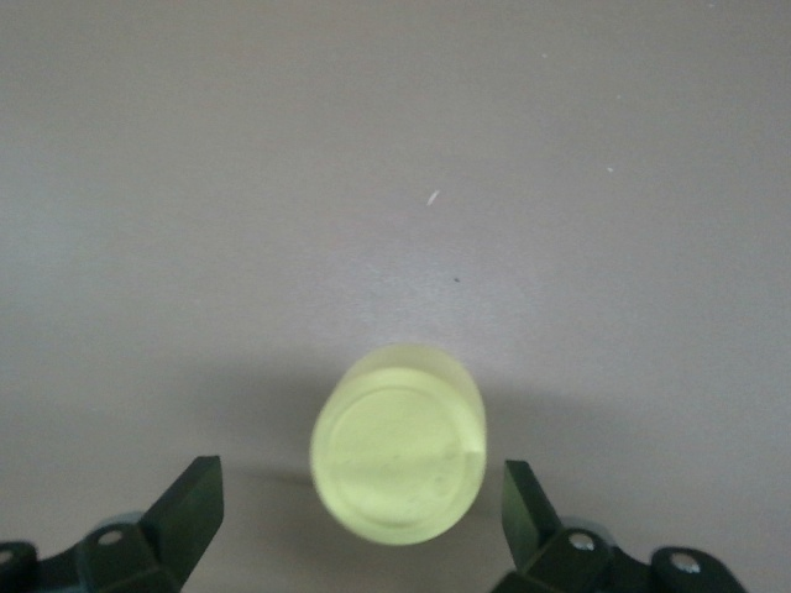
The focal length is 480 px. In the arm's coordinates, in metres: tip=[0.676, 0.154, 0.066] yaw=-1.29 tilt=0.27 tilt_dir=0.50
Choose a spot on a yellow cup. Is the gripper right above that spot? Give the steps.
Yellow cup: pixel (398, 445)
Where the gripper would land: (367, 472)
Offset right in the picture ≈ 0.012 m
Offset up in the picture ≈ 0.011 m
Picture right, in the arm's axes = (cos(yaw), sin(yaw)) = (cos(-1.29), sin(-1.29)) = (0.277, -0.961)
Picture up, in the arm's axes = (-sin(yaw), cos(yaw)) = (0.961, 0.277)
Move = offset right × picture right + offset up × picture up = 0.012 × (0.277, -0.961) + 0.011 × (0.961, 0.277) = (0.014, -0.008) m
Goal = tip + move = (0.676, 0.154) + (0.014, -0.008) = (0.690, 0.146) m
Distance to move = √(0.014² + (-0.008)²) = 0.016 m
Lined up (within 0.02 m)? 0.016 < 0.02, so yes
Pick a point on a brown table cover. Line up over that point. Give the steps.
Brown table cover: pixel (396, 147)
Where the gripper would land: (367, 472)
Offset right in the picture ≈ 0.008 m
Offset up in the picture ≈ 0.149 m
Picture right, in the arm's axes = (cos(yaw), sin(yaw)) = (cos(-1.29), sin(-1.29)) = (0.277, -0.961)
Picture up, in the arm's axes = (-sin(yaw), cos(yaw)) = (0.961, 0.277)
Move = offset right × picture right + offset up × picture up = 0.008 × (0.277, -0.961) + 0.149 × (0.961, 0.277) = (0.145, 0.034) m
Goal = tip + move = (0.676, 0.154) + (0.145, 0.034) = (0.821, 0.188) m
Distance to move = √(0.145² + 0.034²) = 0.149 m
Lined up before moving (within 0.02 m)? 0.149 ≥ 0.02, so no
